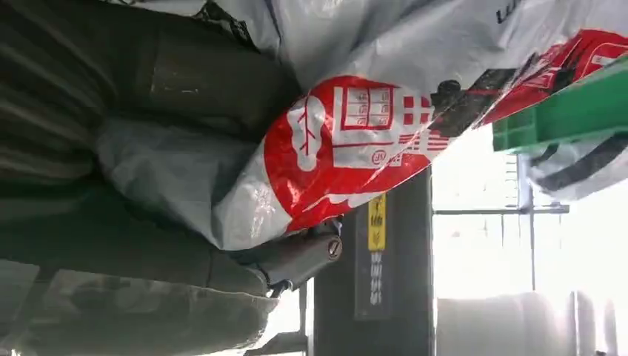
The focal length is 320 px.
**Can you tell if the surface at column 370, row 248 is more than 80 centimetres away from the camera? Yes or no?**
no

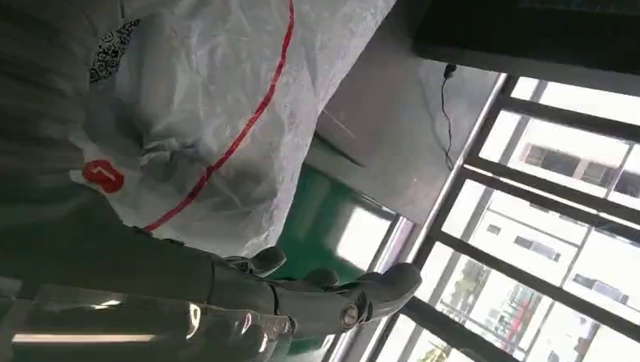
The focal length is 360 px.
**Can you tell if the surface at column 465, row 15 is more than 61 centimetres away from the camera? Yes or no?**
no

